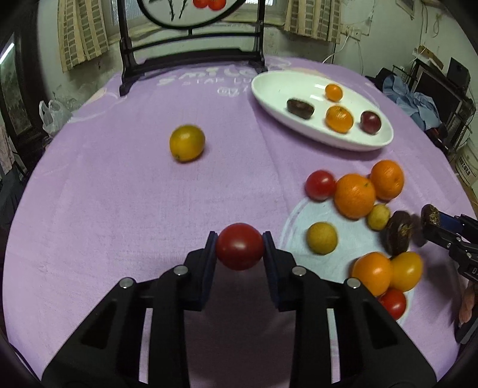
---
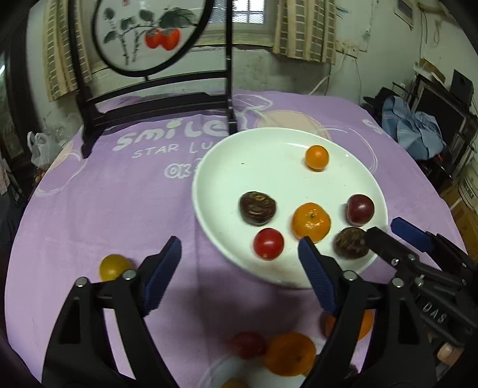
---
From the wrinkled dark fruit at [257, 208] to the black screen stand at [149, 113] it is 0.321 m.
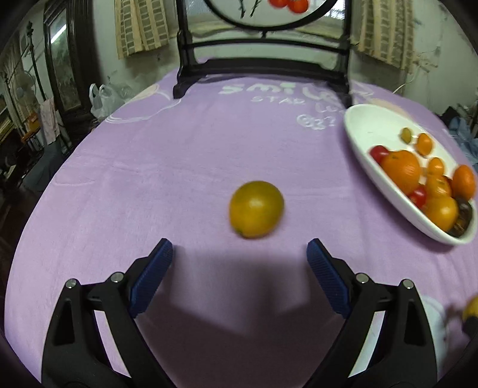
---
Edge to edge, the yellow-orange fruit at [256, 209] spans 0.037 m.
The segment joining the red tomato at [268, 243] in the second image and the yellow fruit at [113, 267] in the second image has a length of 0.150 m.
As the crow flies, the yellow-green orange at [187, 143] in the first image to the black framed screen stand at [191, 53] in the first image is 0.351 m.
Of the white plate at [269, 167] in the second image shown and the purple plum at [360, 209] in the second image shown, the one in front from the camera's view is the purple plum.
